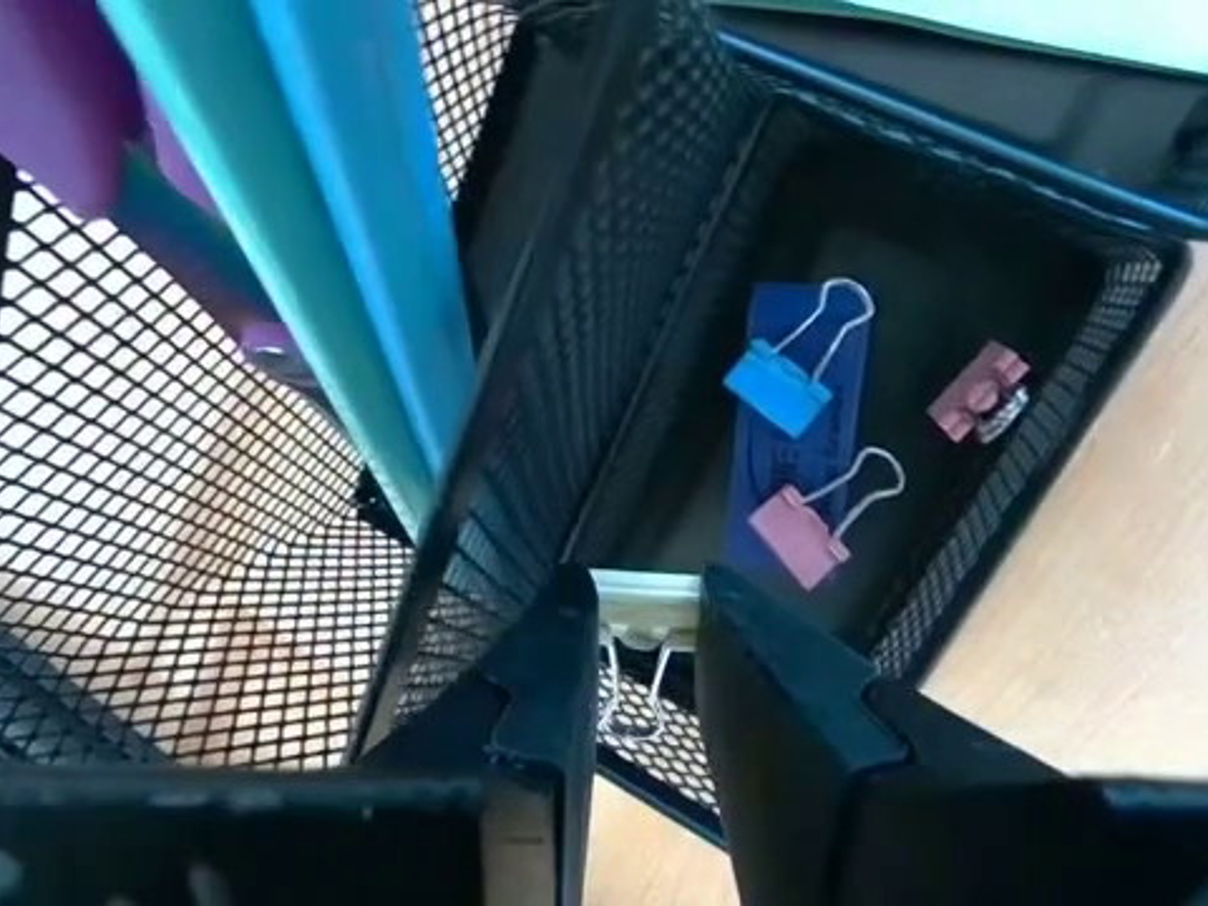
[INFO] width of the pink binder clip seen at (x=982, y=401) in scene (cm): 1.1
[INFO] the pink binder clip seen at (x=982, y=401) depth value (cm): 13.0
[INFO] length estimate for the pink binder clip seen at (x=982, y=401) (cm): 1.5
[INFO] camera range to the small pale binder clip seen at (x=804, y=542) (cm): 14.0
